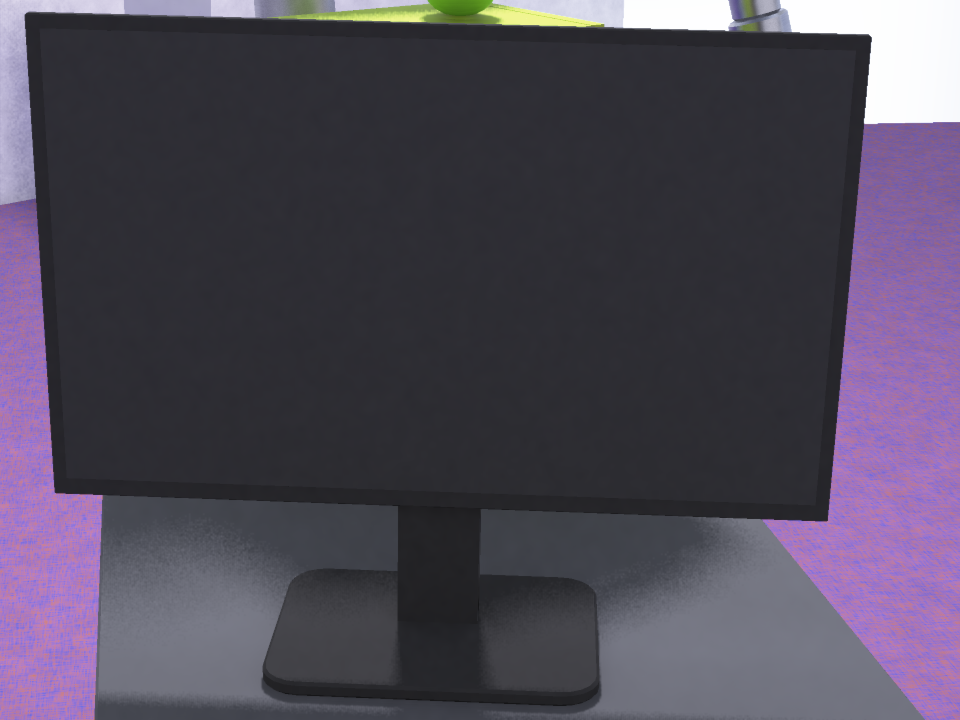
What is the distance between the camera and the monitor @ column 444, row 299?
112.6 cm
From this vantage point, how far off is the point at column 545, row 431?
115.2 cm
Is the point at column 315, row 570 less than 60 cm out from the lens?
Nope
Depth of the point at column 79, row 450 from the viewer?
117.1 cm
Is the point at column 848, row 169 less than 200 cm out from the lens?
Yep
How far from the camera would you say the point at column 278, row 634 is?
119.0 cm
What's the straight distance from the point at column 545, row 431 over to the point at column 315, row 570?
23.5 cm
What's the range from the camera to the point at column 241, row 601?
125.7 cm
